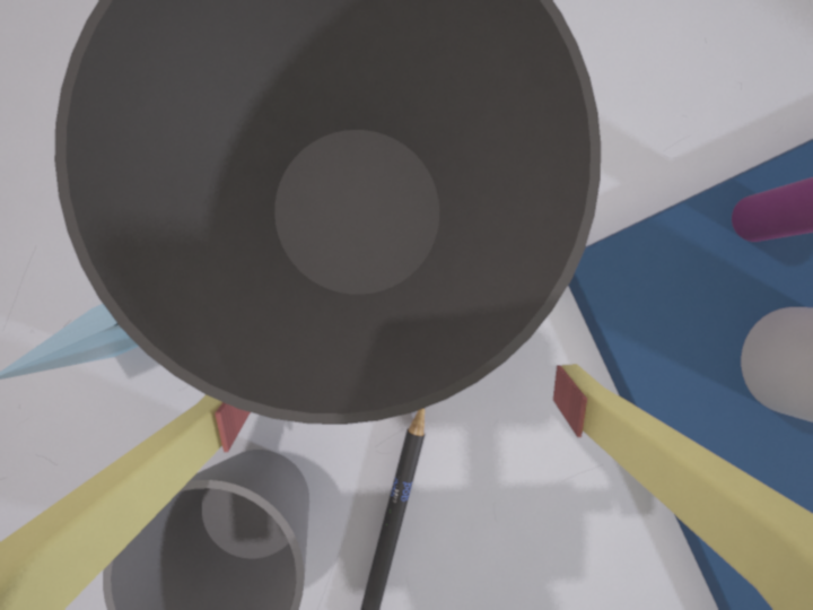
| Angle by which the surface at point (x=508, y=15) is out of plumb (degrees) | 16 |
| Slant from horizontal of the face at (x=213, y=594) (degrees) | 80 |
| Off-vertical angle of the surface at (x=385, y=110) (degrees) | 33 |
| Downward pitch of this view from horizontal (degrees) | 88 |
